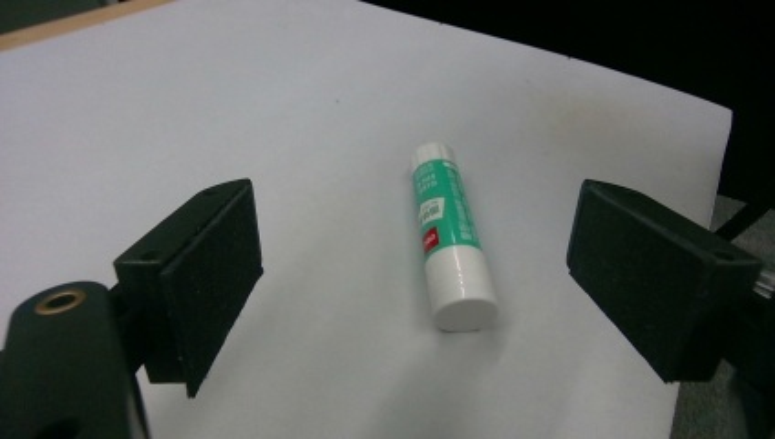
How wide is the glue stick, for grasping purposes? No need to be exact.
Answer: About 23 millimetres.
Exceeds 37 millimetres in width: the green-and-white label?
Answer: Nope
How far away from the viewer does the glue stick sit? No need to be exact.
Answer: It's roughly 146 millimetres from the lens.
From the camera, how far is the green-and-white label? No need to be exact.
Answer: Looks like 167 millimetres.
